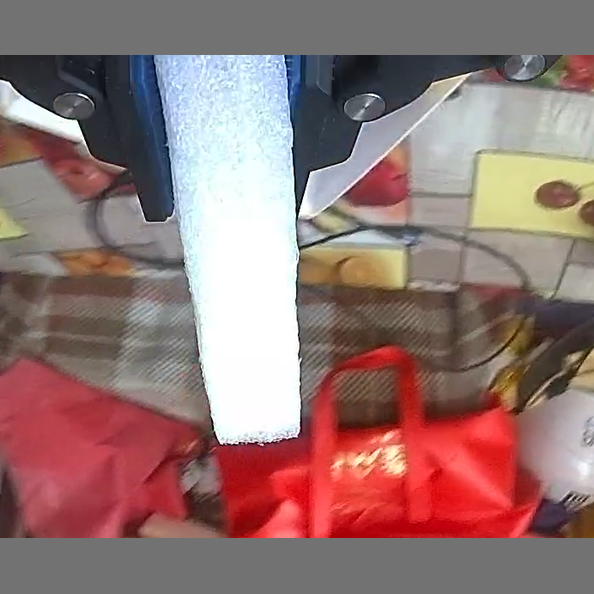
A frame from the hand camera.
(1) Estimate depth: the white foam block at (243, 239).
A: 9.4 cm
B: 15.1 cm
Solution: A
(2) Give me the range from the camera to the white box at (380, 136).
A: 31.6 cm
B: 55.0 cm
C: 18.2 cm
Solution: A
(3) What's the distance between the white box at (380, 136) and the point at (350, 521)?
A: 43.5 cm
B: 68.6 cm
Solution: A
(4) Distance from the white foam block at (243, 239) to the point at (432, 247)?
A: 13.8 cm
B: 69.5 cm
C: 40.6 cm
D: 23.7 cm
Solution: C
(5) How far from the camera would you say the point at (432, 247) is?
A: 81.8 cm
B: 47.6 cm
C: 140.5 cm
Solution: B
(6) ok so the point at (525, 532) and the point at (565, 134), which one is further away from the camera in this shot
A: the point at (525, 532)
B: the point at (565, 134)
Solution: A
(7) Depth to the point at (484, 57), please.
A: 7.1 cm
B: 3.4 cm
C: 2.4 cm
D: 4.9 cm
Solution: A
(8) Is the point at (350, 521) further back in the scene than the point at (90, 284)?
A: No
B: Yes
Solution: A
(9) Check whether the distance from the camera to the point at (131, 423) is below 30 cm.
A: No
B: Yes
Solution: A
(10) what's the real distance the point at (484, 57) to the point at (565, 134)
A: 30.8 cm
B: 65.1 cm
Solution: A
